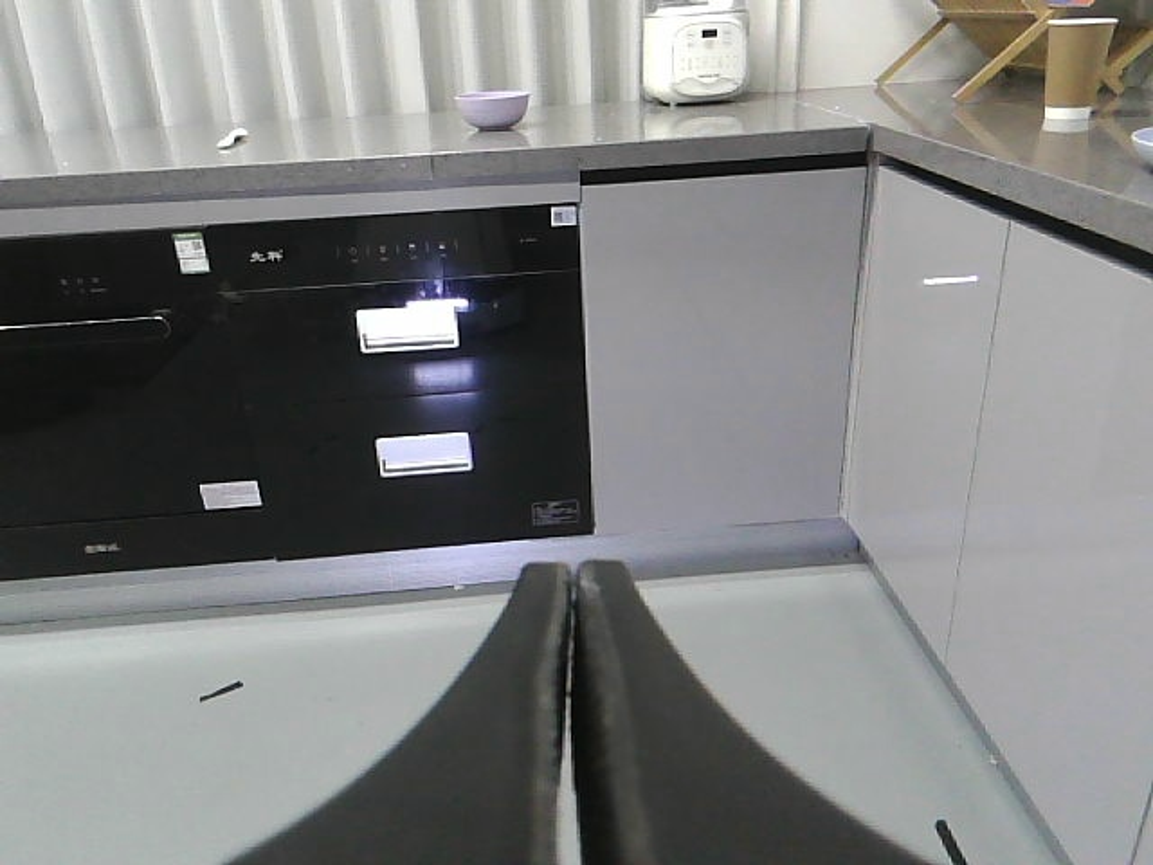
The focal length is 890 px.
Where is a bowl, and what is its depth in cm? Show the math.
Position in the image: (490, 109)
Edge pixels: (460, 110), (526, 110)
Size in the image = 526 − 460 = 66 px
Physical size ≈ 11.5 cm
Distance = focal length × physical size ÷ size in the image = 890 × 11.5 ÷ 66 = 155.1 cm
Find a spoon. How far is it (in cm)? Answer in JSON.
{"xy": [229, 137], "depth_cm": 159.6}
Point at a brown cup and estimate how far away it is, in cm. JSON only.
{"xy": [1078, 67], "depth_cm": 124.4}
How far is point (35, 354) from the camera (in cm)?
145.3
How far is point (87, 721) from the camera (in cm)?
144.1
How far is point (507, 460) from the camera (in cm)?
160.1
